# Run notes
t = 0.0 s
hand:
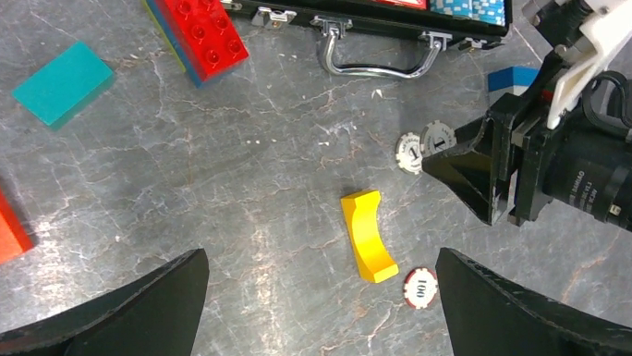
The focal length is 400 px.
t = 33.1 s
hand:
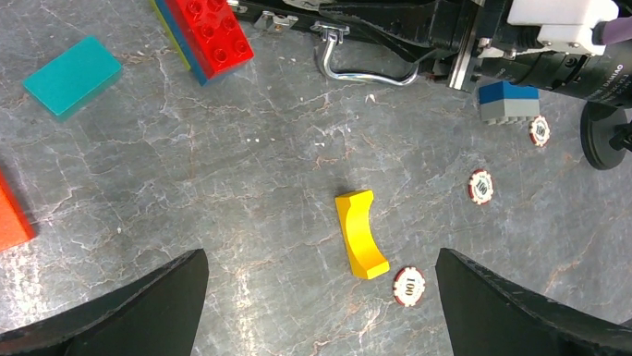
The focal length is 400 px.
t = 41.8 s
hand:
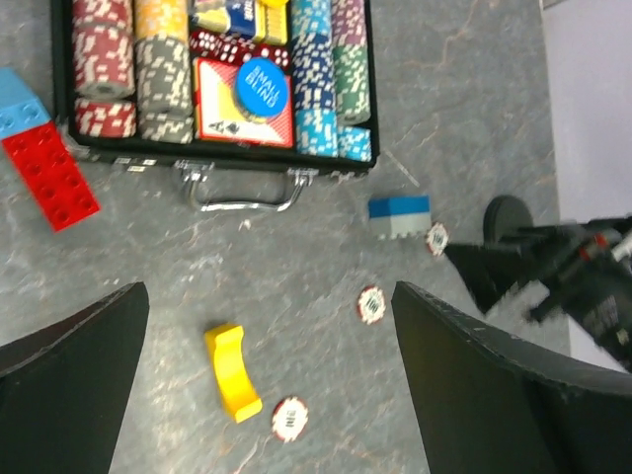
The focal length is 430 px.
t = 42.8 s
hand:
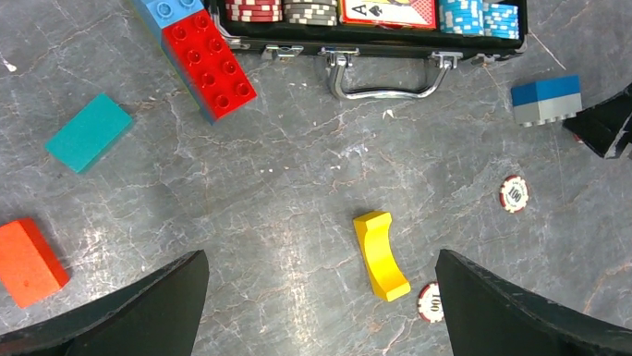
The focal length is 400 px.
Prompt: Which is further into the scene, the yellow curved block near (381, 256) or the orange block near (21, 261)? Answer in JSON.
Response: {"value": "yellow curved block"}

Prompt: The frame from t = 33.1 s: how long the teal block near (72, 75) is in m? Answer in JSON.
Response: {"value_m": 0.051}

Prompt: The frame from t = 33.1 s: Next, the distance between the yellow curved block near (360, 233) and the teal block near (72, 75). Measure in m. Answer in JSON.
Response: {"value_m": 0.245}

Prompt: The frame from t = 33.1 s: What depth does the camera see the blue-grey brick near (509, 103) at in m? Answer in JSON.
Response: {"value_m": 0.435}

